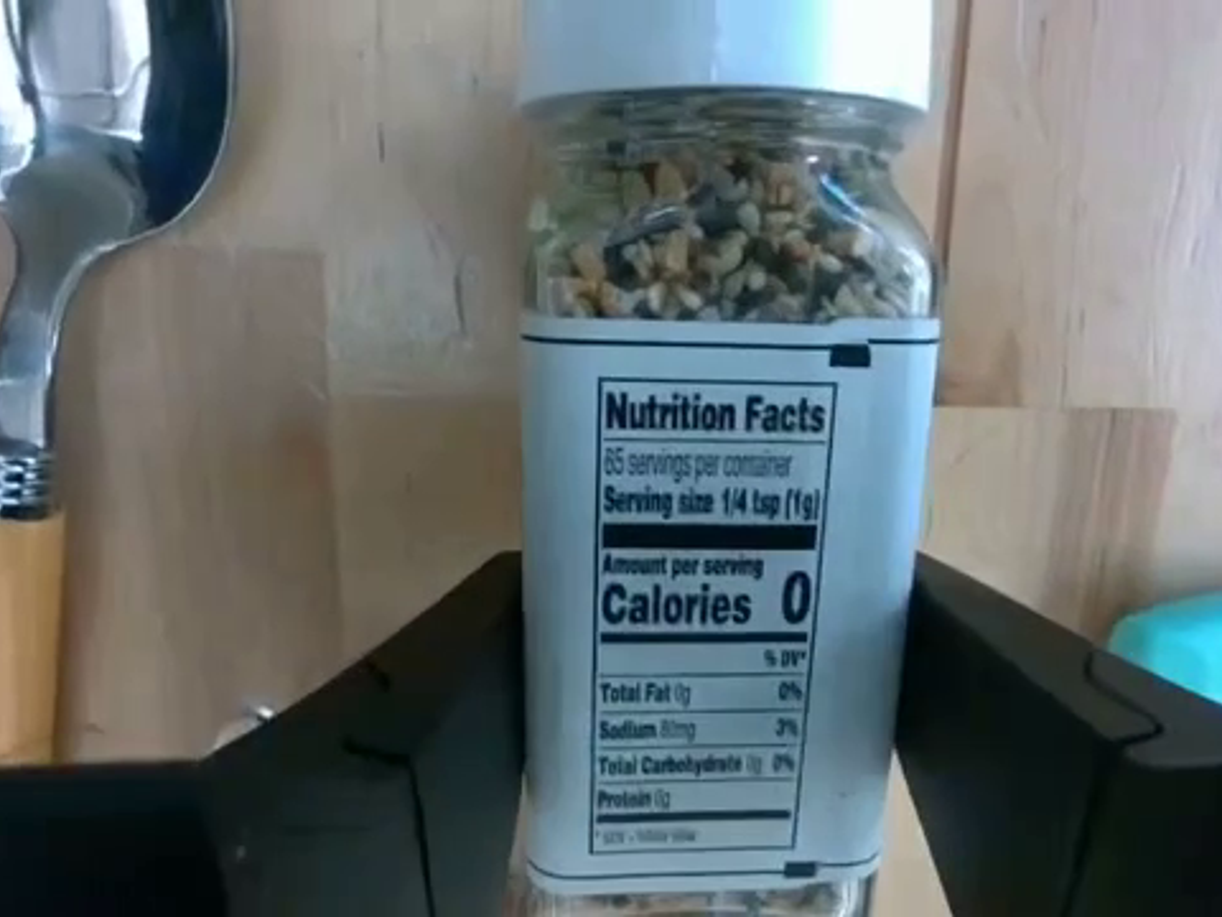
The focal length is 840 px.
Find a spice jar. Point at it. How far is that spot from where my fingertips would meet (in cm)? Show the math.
Where the fingertips would meet: at (719, 596), depth ≈ 10.9 cm
Spice jar: at (731, 322), depth ≈ 7.8 cm
Forward = object depth - fingertip depth = 7.8 - 10.9 = -3.1 cm
Right of the fingertips ≈ -0.2 cm
Down from the fingertips ≈ -3.1 cm
Total distance = √(forward² + right² + down²) = √((-3.1)² + (-0.2)² + (-3.1)²) = 4.4 cm
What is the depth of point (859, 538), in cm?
8.4
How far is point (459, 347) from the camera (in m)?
0.117
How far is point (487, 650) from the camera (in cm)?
7.8
